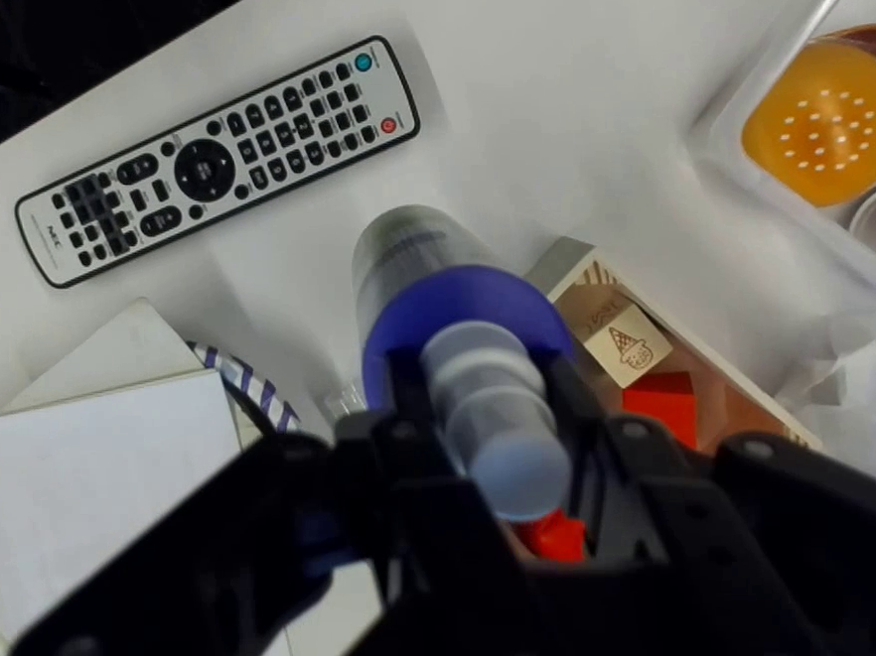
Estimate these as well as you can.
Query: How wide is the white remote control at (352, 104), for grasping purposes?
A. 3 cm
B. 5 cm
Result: B. 5 cm
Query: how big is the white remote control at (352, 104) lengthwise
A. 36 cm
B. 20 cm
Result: B. 20 cm
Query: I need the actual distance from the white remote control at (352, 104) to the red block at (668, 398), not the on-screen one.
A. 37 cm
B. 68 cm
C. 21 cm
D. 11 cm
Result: C. 21 cm
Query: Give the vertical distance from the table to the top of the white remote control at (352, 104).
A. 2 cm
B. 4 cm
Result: A. 2 cm
